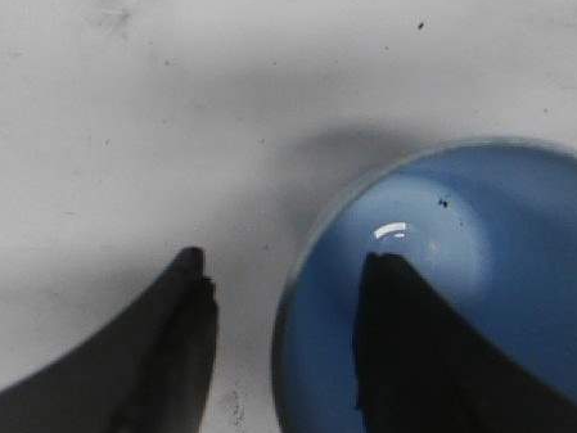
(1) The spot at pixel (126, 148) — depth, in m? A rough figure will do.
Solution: around 0.18 m
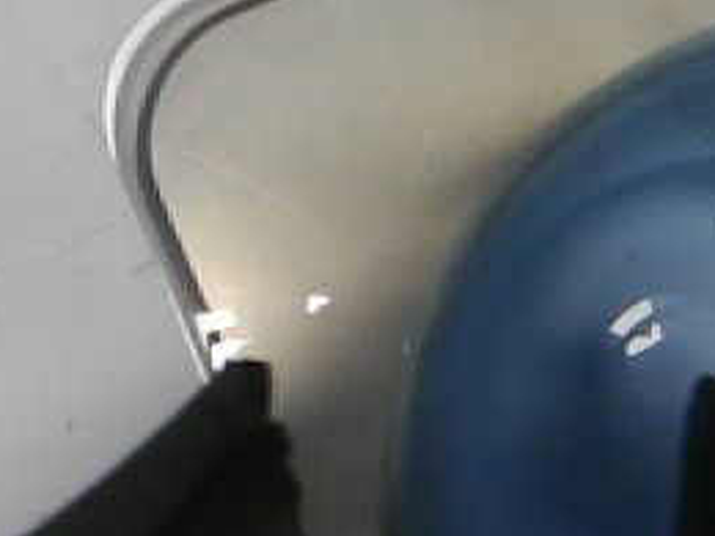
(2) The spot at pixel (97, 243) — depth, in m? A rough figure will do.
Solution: around 0.22 m
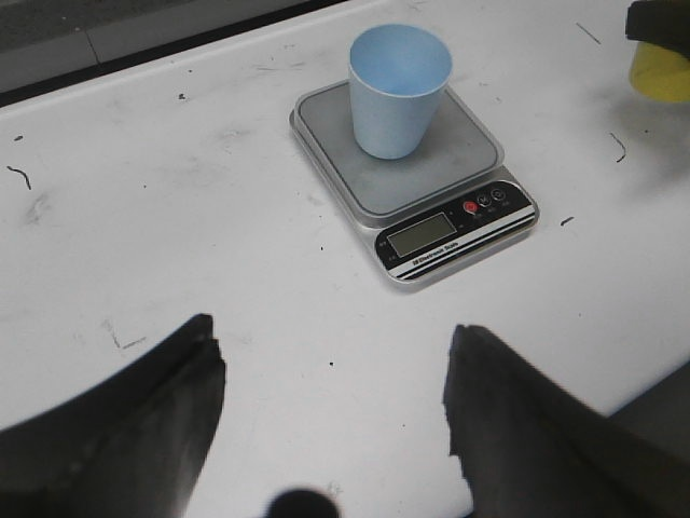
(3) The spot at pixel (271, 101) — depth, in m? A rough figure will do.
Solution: around 0.52 m
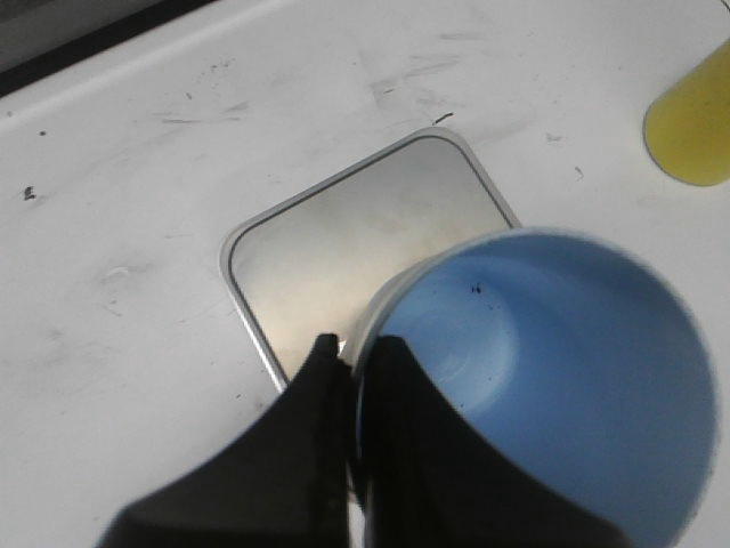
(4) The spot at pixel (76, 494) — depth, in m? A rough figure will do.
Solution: around 0.27 m
